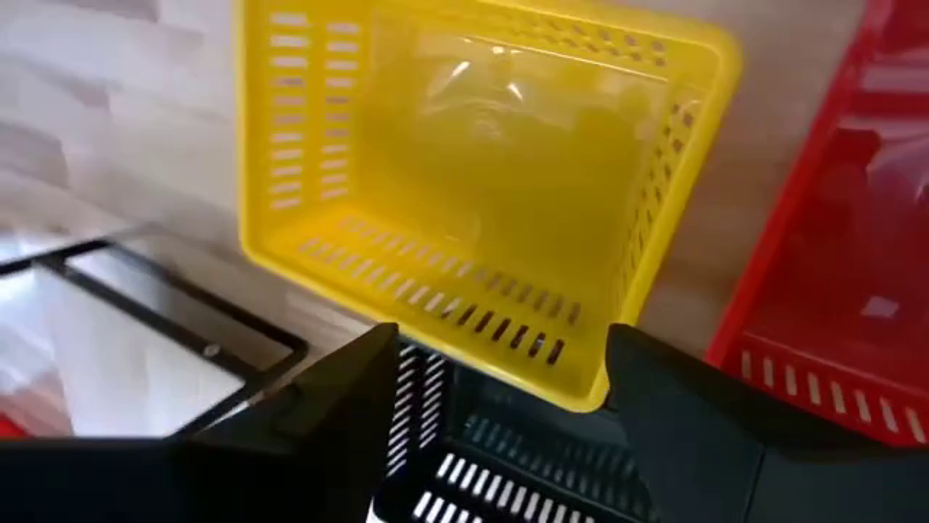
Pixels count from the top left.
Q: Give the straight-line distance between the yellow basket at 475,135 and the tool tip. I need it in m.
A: It's 0.110 metres.
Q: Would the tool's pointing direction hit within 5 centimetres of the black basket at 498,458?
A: nope
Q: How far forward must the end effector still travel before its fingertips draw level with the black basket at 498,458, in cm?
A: 8.6 centimetres or so.
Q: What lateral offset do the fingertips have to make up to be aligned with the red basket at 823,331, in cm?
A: About 11.1 centimetres right.
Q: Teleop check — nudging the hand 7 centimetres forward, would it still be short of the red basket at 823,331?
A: nope
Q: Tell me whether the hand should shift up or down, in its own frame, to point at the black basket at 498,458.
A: Move down.
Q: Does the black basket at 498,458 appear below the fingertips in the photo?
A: Yep.
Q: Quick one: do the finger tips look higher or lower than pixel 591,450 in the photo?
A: The finger tips are higher in the photo.
